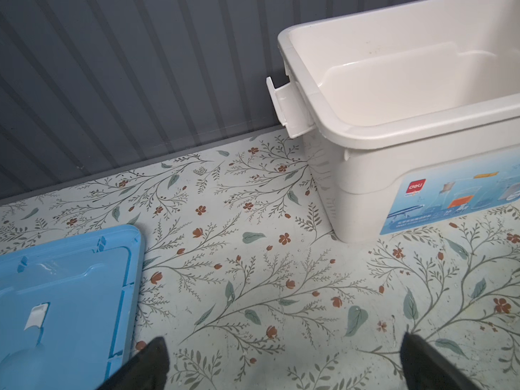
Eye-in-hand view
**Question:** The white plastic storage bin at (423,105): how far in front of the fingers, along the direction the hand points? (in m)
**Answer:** 0.361 m

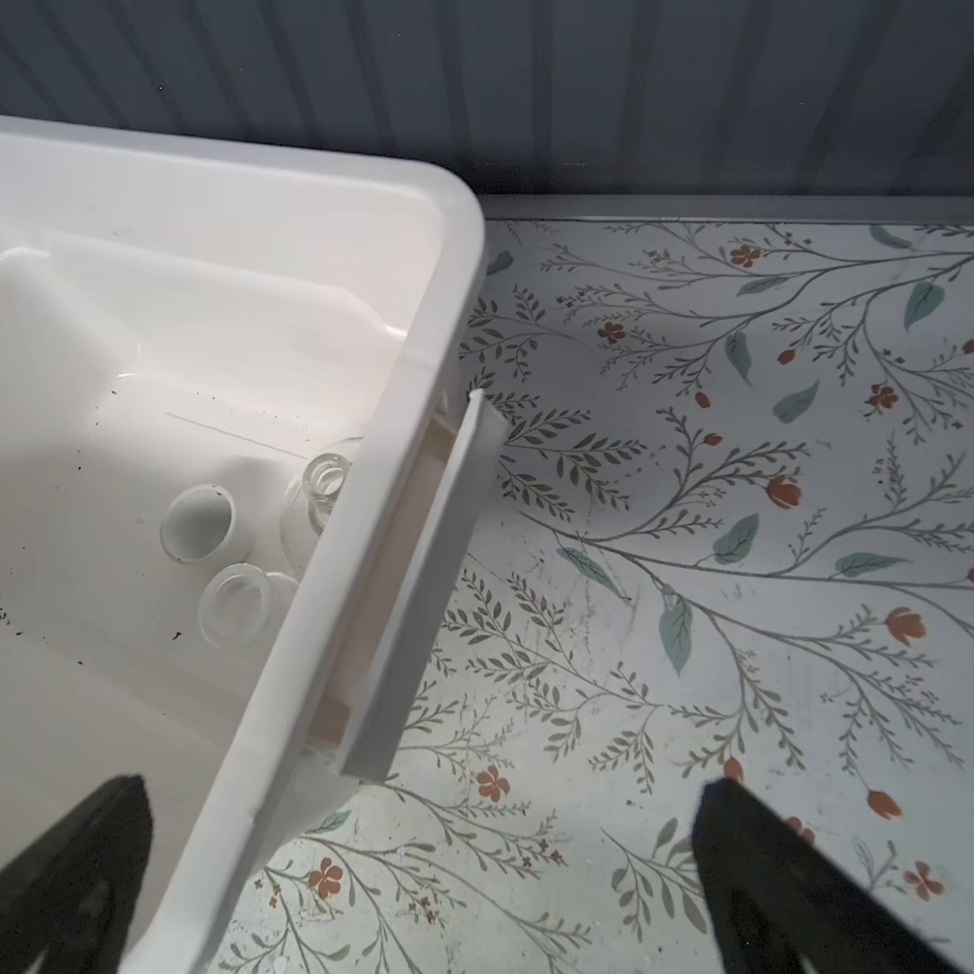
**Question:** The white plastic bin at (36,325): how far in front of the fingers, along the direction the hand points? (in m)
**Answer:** 0.294 m

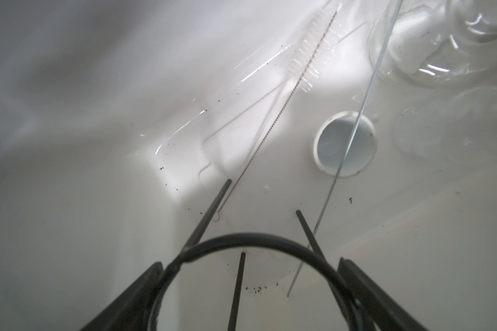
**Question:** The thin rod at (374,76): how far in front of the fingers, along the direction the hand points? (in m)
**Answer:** 0.109 m

